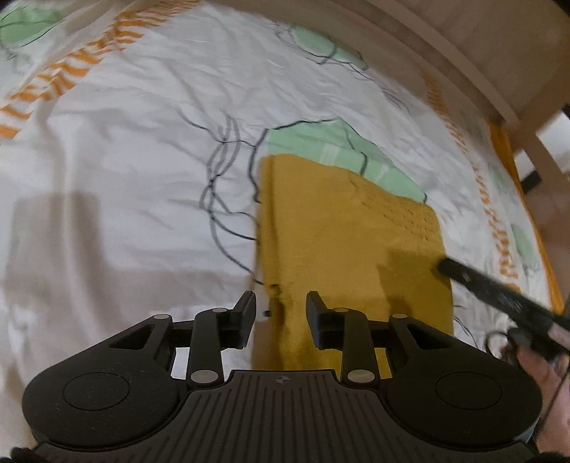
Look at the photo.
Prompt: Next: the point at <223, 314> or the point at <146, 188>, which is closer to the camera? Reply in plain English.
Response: The point at <223, 314>.

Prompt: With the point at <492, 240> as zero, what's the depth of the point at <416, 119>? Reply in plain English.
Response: The point at <416, 119> is farther by 0.110 metres.

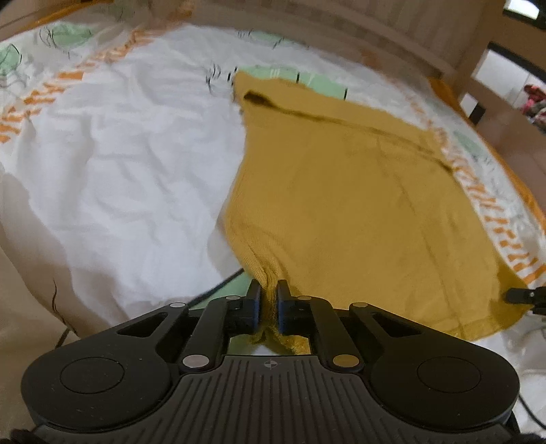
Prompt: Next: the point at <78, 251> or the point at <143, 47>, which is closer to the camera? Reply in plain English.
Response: The point at <78, 251>.

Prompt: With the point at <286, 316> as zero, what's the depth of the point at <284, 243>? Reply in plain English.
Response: The point at <284, 243> is farther by 0.074 metres.

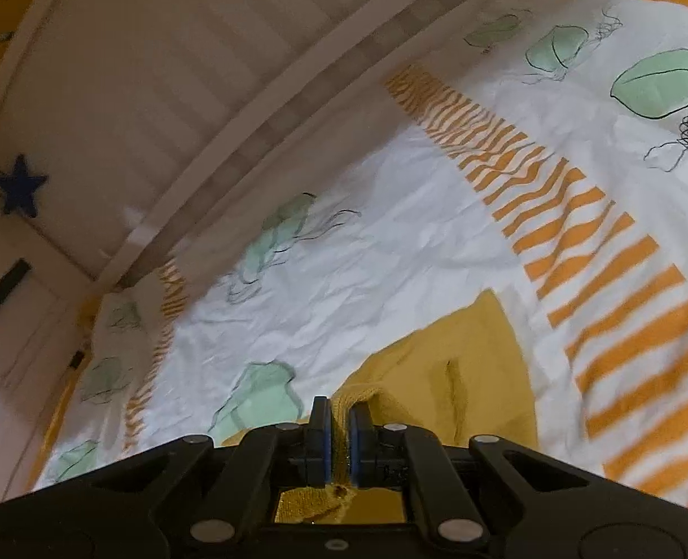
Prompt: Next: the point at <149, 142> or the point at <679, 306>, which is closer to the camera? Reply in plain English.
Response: The point at <679, 306>.

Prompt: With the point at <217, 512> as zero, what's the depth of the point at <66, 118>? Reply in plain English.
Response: The point at <66, 118> is farther by 0.954 metres.

